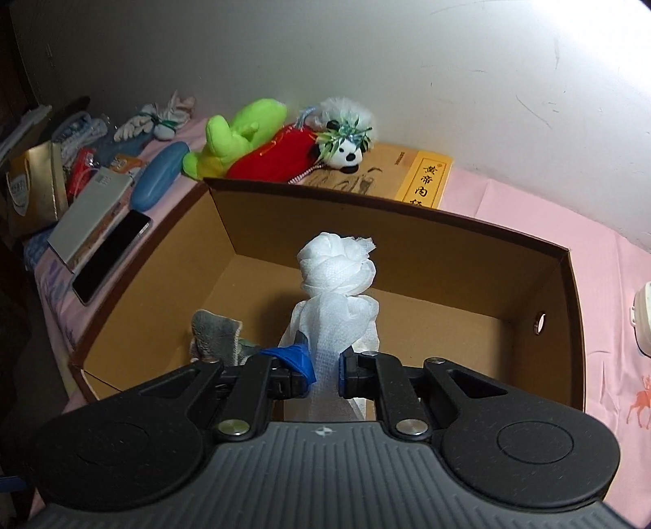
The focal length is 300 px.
* **farther from lens, the spot at (213, 99) or the yellow book seen at (423, 179):** The spot at (213, 99)
* **farther from lens, the red plush seen at (281, 156) or the grey cloth seen at (215, 333):** The red plush
* **farther from lens, the knotted white cloth seen at (335, 277) or the panda toy seen at (346, 147):** The panda toy
* **farther from lens, the green plush seen at (236, 134) or the open cardboard box seen at (529, 243):** The green plush
* **farther from lens, the spot at (489, 173) or the spot at (403, 354):** The spot at (489, 173)
* **farther from lens, the spot at (134, 365) or the spot at (423, 22):** The spot at (423, 22)
